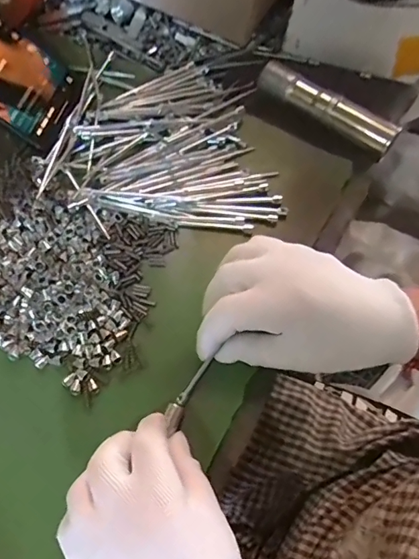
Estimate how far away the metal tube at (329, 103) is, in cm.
37.1
